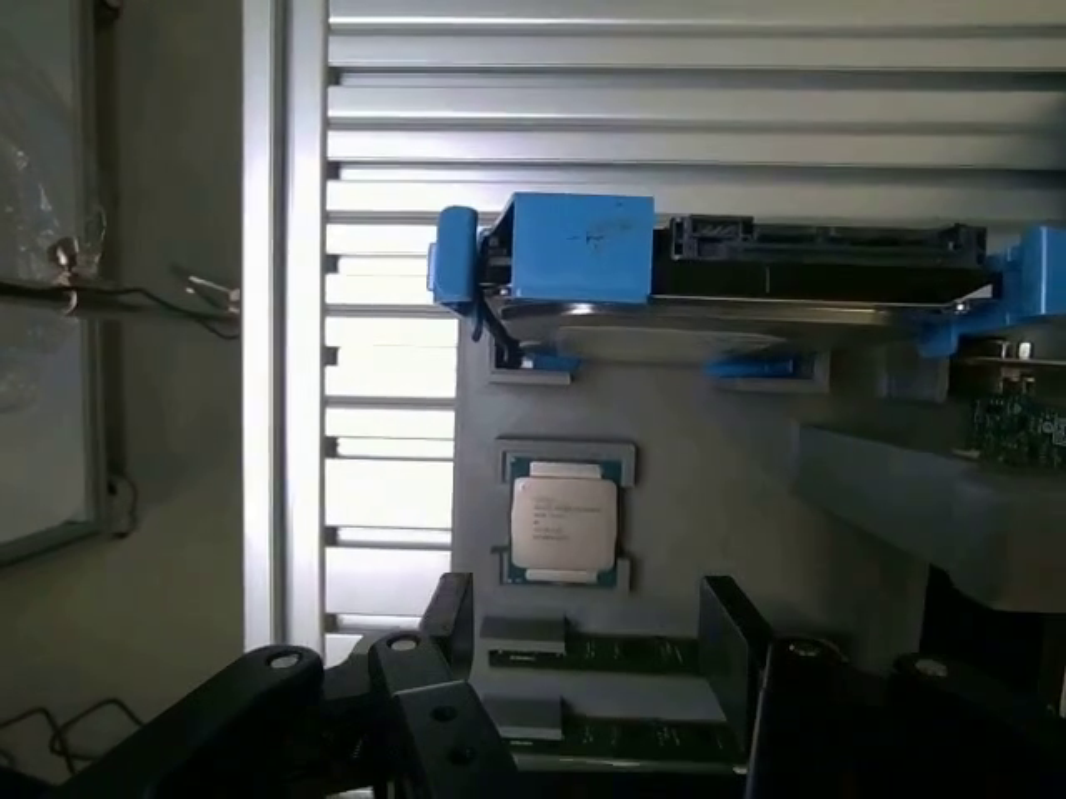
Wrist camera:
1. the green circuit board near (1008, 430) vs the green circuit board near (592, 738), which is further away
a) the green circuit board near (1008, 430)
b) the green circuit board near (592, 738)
b) the green circuit board near (592, 738)
